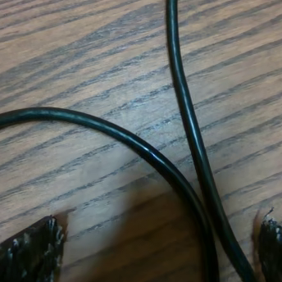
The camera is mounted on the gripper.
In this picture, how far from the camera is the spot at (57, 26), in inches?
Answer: about 4.6 inches
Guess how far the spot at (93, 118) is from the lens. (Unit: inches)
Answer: about 4.2 inches
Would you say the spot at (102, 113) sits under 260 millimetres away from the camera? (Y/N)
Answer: Y
